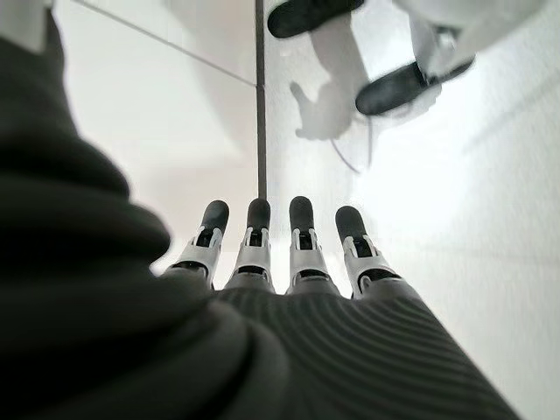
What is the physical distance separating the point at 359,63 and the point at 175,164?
1.200 ft

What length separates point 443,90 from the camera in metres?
0.422

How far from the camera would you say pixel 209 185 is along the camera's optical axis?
360mm

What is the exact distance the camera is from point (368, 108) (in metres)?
0.447

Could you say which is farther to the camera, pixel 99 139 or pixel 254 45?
pixel 254 45

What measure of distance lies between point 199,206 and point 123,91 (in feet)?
0.512

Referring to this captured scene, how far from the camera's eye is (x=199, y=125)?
331mm

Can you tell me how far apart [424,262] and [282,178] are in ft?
1.003

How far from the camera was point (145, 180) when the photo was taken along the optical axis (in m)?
0.264

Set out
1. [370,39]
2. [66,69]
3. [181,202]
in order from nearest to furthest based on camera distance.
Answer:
[66,69] < [181,202] < [370,39]

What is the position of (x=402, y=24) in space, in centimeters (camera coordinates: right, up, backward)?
(22.9, 29.9, -41.5)

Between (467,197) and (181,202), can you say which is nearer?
(181,202)

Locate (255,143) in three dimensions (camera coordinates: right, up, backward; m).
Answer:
(-0.004, 0.123, -0.473)

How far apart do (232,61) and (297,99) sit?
155 millimetres

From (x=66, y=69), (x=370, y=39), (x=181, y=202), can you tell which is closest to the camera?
(x=66, y=69)

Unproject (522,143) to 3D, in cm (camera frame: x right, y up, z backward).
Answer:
(41.0, 10.4, -39.8)

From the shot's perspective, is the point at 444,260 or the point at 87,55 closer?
the point at 87,55

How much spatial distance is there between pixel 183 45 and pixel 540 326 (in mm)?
691

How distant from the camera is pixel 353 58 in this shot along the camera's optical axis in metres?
0.450

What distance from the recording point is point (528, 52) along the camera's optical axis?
37.2 centimetres

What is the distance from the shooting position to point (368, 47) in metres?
0.438

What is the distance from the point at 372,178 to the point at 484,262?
0.235 meters

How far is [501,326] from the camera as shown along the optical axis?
0.447 m
